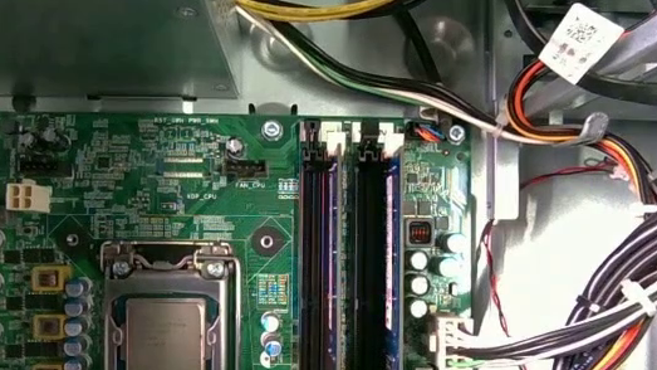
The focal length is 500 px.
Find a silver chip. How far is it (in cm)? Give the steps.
Location: (165, 329)
Opposite edges: (127, 341), (204, 341)
Size in pixels = 204 - 127 = 77 px
Real size: about 2.9 cm
Distance from the camera = focal length * real size / size in pixels = 500 * 2.9 / 77 = 18.8 cm
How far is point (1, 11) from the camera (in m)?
0.129
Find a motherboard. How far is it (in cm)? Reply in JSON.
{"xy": [146, 293], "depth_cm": 18.8}
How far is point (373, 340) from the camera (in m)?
0.187
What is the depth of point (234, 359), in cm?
19.1
